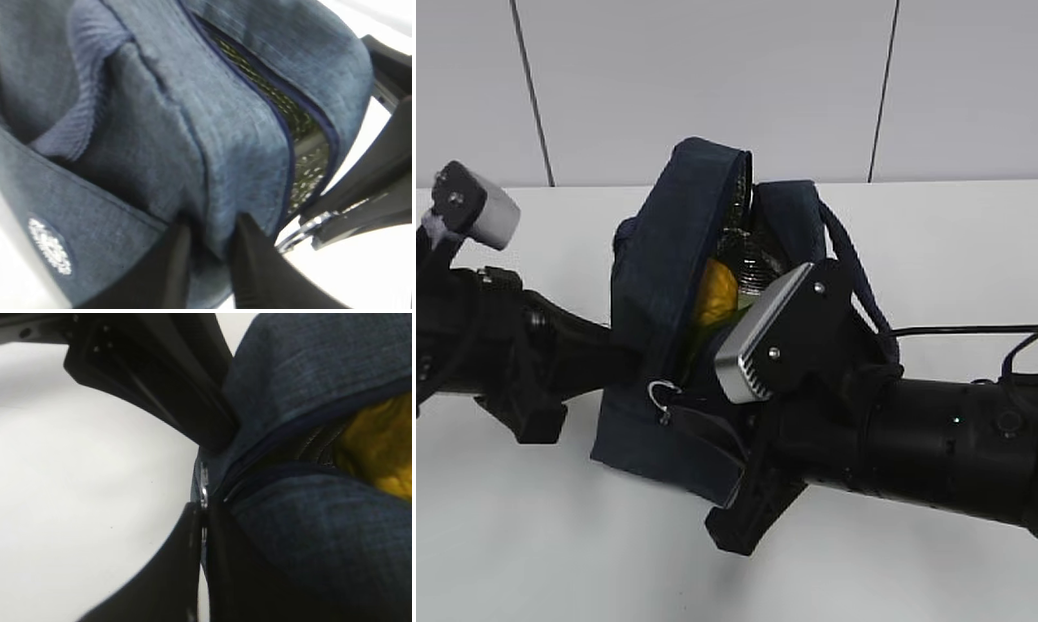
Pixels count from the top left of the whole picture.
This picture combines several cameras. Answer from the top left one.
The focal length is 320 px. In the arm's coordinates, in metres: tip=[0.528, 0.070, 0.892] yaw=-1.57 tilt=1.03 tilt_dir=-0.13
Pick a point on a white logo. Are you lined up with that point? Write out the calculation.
White logo: at (48, 244)
Spot straight below the gripper: (213, 237)
Error right in the picture ≈ -0.071 m
Error up in the picture ≈ 0.011 m (measured parallel to the ground, though from here the point appears below the landing spot)
Picture right, in the arm's axes = (cos(yaw), sin(yaw)) = (cos(-1.57), sin(-1.57)) = (0.001, -1.000)
Picture up, in the arm's axes = (-sin(yaw), cos(yaw)) = (1.000, 0.001)
Move = error right × picture right + error up × picture up = -0.071 × (0.001, -1.000) + 0.011 × (1.000, 0.001) = (0.011, 0.071) m
Goal = tip + move = (0.528, 0.070) + (0.011, 0.071) = (0.539, 0.141) m
Distance to move = √(0.011² + 0.071²) = 0.072 m
Lined up (within 0.02 m)? 0.072 ≥ 0.02, so no
